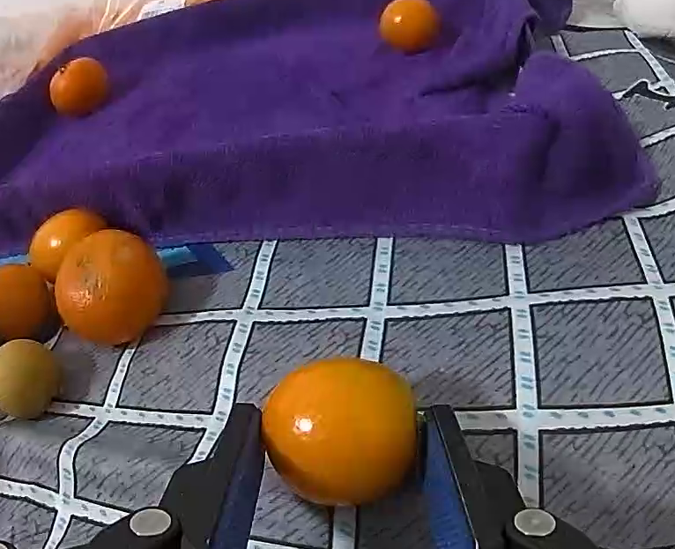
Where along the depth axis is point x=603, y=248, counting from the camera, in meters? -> 0.159 meters
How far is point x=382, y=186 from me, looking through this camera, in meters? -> 0.176 meters
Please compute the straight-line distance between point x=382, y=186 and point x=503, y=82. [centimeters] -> 9.4 centimeters
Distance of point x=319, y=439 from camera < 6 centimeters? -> no
